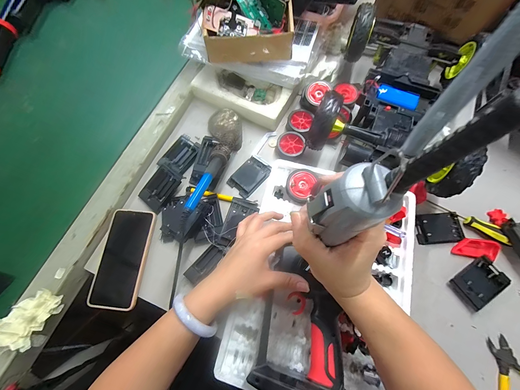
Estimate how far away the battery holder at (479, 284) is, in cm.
37.2
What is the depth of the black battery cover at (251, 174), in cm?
44.0
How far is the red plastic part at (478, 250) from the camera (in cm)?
38.7
